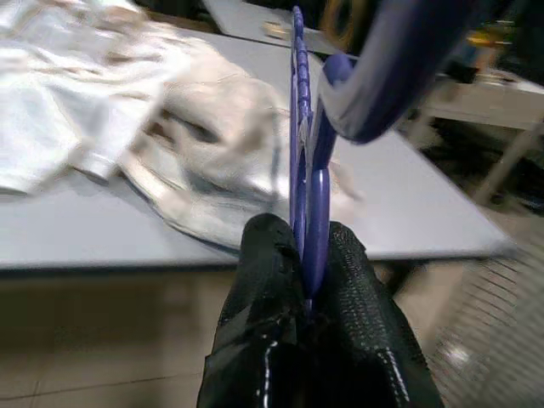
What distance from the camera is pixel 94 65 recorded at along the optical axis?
0.35 meters

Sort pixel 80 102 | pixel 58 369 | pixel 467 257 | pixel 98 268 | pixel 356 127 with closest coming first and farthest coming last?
1. pixel 356 127
2. pixel 98 268
3. pixel 80 102
4. pixel 467 257
5. pixel 58 369

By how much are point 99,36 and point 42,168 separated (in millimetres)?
170

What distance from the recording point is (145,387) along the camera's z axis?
31.47 inches

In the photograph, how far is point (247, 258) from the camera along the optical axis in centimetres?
7.0

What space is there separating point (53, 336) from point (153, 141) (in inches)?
30.62

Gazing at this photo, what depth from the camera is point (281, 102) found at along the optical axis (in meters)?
0.30

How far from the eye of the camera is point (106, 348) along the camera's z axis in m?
0.84

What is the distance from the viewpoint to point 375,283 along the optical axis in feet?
0.21

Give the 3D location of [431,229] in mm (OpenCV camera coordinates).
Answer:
(166, 27, 364)

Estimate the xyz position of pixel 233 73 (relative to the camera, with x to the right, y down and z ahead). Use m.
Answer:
(-0.050, -0.158, 0.417)

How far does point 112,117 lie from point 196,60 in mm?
166

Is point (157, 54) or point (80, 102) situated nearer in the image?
point (80, 102)

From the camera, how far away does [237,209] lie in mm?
257

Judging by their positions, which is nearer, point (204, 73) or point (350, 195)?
point (350, 195)

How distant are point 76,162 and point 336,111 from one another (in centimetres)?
28.7

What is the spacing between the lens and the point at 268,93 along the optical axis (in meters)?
0.31

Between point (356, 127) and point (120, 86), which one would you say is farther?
point (120, 86)

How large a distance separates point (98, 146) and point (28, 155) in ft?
0.16

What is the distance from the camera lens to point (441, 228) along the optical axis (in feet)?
1.22

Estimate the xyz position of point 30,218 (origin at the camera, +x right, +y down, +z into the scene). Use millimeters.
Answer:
(-174, 11, 245)

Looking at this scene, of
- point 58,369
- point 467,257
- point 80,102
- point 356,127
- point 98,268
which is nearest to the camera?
point 356,127

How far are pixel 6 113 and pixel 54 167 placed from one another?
56mm
